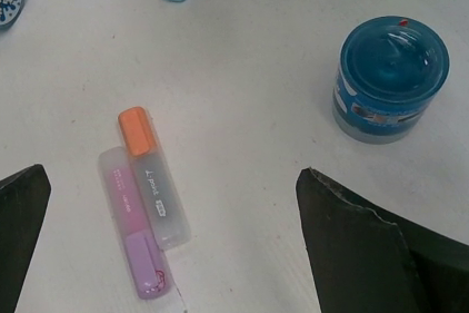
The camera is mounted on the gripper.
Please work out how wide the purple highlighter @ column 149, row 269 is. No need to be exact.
About 2 centimeters.

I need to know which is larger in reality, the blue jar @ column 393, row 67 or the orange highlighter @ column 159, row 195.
That's the orange highlighter.

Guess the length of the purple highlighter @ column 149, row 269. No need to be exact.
It's 12 centimeters long.

